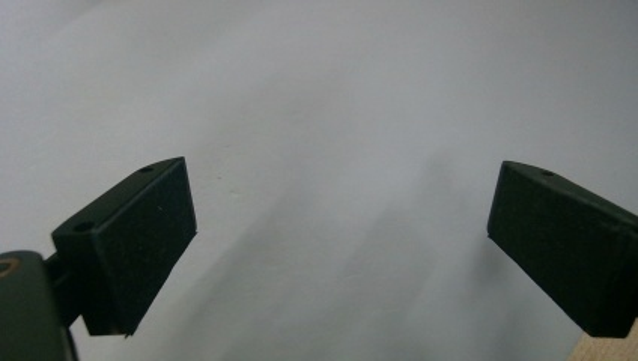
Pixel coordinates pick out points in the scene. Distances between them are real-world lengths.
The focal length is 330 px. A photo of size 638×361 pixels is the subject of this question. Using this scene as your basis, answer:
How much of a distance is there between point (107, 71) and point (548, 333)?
21.7 cm

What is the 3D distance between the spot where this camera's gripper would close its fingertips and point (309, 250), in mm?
29

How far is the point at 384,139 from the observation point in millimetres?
137

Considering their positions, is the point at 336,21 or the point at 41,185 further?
the point at 336,21

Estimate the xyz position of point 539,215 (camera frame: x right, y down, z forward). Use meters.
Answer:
(0.051, 0.008, 0.076)

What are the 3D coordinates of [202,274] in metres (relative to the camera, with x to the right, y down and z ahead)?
(-0.043, 0.034, 0.120)

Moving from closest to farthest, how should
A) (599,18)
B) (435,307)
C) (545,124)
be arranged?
(435,307) → (545,124) → (599,18)

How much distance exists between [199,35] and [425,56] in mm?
114

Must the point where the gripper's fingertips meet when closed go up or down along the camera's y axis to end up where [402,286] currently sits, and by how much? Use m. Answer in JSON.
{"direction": "down", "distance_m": 0.035}

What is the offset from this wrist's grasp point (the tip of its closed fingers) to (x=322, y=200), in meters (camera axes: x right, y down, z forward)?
(-0.008, 0.006, 0.016)

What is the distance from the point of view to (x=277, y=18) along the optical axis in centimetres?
17.0

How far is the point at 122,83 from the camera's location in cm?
15.9

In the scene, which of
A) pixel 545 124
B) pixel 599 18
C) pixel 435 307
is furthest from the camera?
pixel 599 18

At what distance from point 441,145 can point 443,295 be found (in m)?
0.06

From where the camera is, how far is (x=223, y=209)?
129 millimetres

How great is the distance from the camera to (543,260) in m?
0.07

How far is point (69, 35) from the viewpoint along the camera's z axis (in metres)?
0.17

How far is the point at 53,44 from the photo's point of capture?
0.17 meters

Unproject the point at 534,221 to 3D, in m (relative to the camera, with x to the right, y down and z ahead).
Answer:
(0.051, 0.010, 0.077)

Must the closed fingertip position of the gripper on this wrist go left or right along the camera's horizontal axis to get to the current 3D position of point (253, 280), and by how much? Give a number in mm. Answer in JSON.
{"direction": "left", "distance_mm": 34}

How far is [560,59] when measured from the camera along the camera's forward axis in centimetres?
14.9

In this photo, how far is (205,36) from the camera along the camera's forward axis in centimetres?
16.8

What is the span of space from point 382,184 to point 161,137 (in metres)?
0.10

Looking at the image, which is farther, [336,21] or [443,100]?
[336,21]

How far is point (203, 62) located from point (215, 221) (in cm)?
8.3

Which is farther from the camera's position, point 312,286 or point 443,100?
point 443,100

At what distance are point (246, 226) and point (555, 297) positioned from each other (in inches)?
3.85
